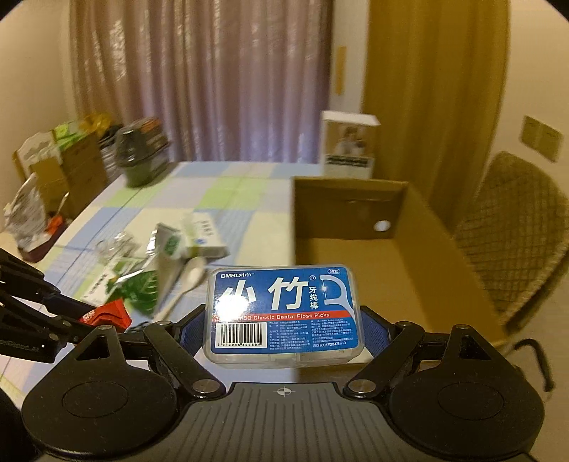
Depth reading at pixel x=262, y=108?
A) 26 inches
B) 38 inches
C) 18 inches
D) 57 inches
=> D)
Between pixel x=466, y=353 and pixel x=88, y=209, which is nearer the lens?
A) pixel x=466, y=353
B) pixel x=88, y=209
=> A)
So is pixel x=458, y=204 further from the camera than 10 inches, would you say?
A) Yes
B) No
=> A)
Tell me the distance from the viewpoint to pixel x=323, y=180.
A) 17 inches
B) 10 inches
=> A)
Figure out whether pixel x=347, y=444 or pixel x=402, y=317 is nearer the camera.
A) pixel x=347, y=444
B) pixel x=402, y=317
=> A)
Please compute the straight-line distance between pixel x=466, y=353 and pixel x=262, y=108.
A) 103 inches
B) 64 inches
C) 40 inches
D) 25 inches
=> B)
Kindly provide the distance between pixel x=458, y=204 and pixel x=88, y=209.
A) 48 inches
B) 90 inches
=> A)
